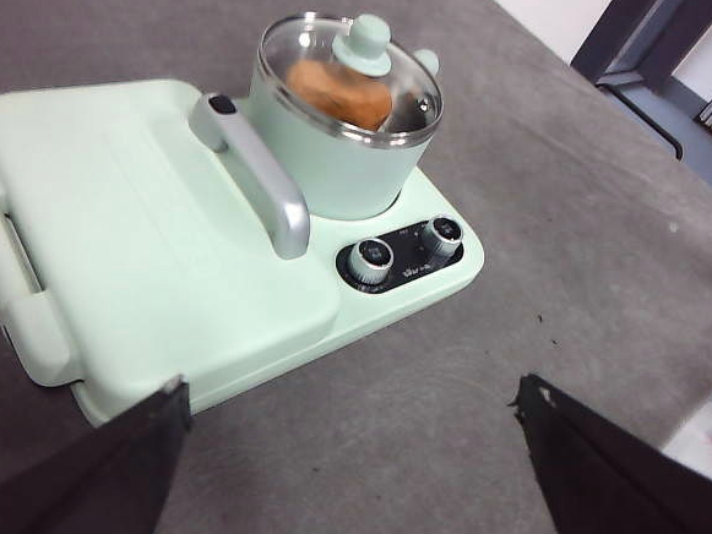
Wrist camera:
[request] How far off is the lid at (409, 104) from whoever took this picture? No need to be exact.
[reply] ~0.46 meters
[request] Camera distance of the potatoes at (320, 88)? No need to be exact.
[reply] ~0.44 meters
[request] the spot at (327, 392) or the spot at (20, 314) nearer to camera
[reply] the spot at (20, 314)
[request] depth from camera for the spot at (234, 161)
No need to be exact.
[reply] ~0.41 meters
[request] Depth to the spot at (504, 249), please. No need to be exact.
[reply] ~0.61 meters
